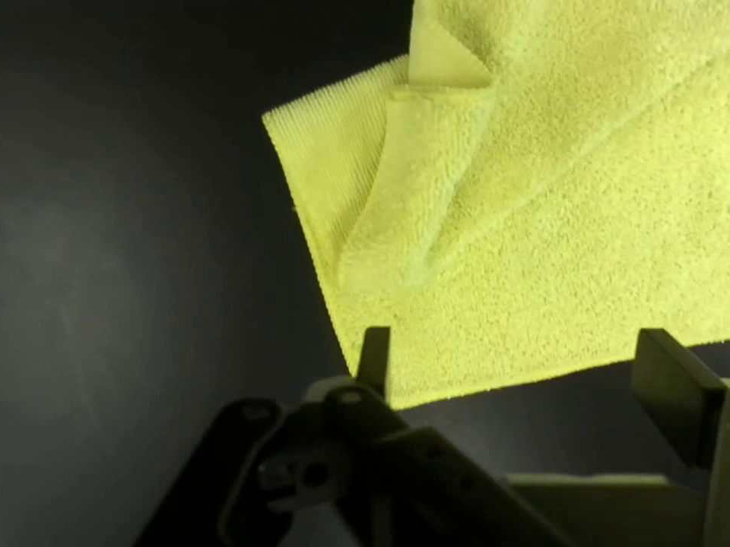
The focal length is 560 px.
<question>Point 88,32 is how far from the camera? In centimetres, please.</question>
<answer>around 23.7 cm</answer>
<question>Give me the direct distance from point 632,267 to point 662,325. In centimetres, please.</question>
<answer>around 3.3 cm</answer>
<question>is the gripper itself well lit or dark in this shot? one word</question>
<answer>dark</answer>
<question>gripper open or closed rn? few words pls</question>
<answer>open, jaws wide apart</answer>
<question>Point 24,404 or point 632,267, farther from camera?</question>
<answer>point 24,404</answer>
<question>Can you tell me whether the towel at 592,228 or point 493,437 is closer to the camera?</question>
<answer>the towel at 592,228</answer>
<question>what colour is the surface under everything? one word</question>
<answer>black</answer>
